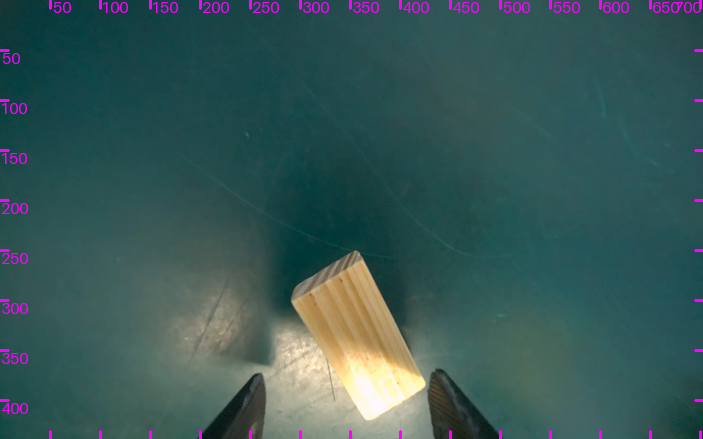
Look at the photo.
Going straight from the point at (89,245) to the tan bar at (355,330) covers 10 cm.
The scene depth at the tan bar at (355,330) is 9 cm.
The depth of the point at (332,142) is 9 cm.
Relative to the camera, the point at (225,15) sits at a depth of 8 cm.
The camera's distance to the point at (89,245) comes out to 9 cm.
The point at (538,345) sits 12 cm from the camera.
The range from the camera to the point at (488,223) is 10 cm.
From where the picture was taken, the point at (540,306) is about 12 cm away.
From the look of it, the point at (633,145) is 10 cm from the camera.
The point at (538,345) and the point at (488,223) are 7 cm apart.
